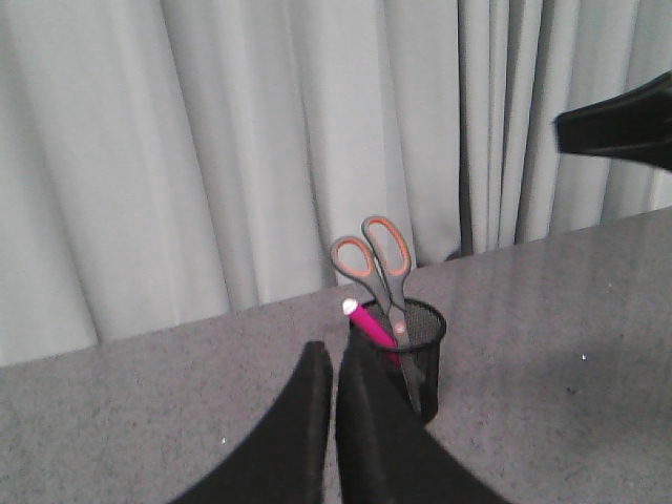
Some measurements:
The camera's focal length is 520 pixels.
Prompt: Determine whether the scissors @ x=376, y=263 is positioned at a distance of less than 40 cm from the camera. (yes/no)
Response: No.

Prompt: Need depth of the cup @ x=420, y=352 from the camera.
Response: 44.9 cm.

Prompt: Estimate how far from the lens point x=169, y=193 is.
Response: 57.6 cm.

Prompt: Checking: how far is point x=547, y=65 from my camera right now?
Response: 75.4 cm.

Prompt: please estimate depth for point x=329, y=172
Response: 67.5 cm.

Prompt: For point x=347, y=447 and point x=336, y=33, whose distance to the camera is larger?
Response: Point x=336, y=33.

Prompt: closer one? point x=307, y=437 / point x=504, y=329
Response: Point x=307, y=437.

